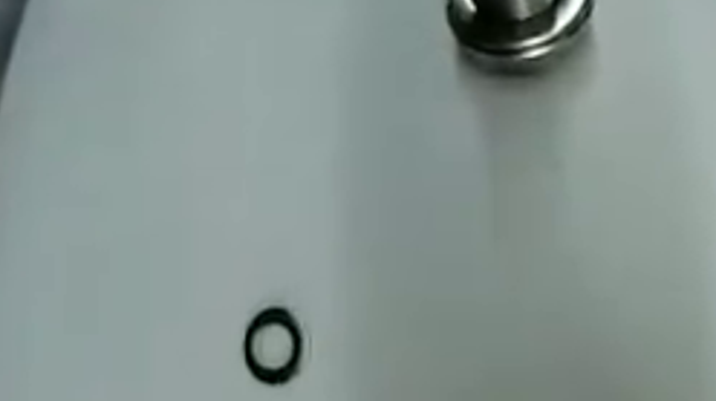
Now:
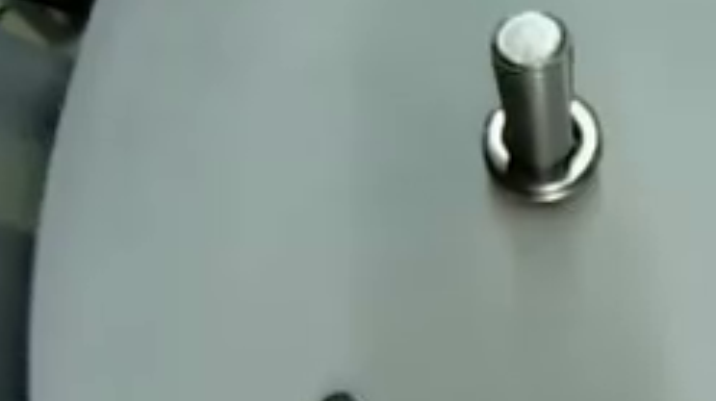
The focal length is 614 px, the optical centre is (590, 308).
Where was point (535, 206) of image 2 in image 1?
[511, 69]
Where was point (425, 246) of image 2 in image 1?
[381, 127]
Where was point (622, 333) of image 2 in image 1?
[620, 223]
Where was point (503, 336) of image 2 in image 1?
[472, 229]
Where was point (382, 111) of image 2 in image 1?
out of view
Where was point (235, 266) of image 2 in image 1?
[173, 169]
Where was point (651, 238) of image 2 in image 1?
[656, 108]
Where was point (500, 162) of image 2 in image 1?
[466, 17]
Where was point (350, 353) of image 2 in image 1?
[292, 258]
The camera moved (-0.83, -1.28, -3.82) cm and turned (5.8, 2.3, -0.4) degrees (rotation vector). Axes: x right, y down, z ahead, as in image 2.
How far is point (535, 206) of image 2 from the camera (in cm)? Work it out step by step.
Same point in image 1: (511, 69)
Lens distortion: too large to triangulate
Estimated depth ≈ 19.3 cm
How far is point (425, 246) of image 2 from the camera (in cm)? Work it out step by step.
Same point in image 1: (381, 127)
Lens distortion: too large to triangulate
Estimated depth ≈ 18.9 cm
